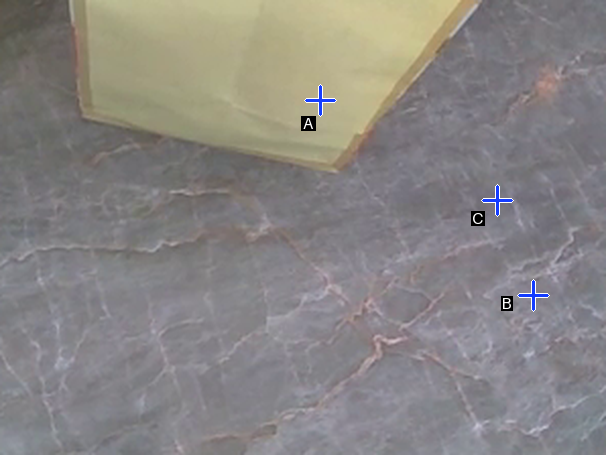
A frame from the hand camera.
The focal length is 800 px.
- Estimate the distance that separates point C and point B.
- They're about 5 centimetres apart.
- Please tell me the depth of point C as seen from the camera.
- 36 centimetres from the camera.
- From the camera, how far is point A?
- Roughly 28 centimetres.
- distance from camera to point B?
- That's 35 centimetres.
